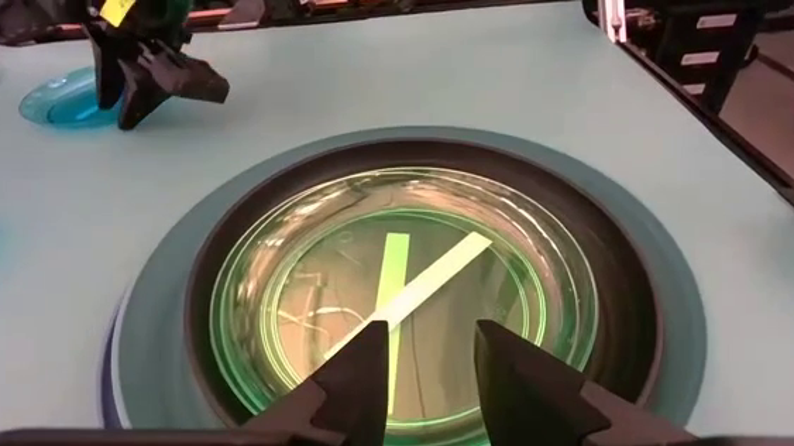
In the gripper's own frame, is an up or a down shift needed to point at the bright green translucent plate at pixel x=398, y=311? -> Down.
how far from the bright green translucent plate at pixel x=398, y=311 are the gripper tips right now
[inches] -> 3.5 inches.
